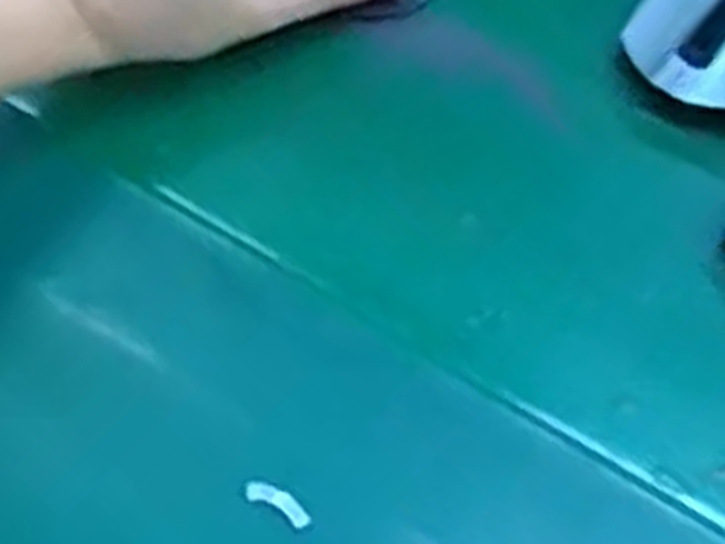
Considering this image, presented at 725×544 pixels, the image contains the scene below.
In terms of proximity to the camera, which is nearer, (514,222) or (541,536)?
(541,536)

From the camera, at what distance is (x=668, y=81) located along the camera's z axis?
457 millimetres

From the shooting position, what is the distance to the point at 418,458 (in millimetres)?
396

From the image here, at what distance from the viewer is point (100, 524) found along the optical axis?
1.282 ft

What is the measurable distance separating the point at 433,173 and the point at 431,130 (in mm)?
18

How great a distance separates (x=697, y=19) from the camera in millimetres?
458

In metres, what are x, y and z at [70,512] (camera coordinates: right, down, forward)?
(-0.088, 0.072, 0.393)

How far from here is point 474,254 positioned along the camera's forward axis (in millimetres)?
436

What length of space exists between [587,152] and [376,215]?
2.99 inches

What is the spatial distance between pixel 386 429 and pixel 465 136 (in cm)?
11.5

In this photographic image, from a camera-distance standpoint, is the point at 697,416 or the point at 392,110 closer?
the point at 697,416

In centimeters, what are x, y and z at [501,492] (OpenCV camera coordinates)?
(4.1, 6.5, 39.1)

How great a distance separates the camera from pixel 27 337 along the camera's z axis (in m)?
0.422

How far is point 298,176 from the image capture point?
17.89 inches

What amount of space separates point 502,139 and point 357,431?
0.121 meters

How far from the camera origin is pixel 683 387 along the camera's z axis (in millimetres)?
410

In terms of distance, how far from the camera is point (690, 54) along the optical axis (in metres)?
0.456

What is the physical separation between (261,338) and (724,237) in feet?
0.501

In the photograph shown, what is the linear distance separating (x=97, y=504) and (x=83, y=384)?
40 millimetres

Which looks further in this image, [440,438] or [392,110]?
[392,110]

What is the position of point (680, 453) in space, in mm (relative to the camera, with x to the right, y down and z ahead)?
(95, 54, 398)
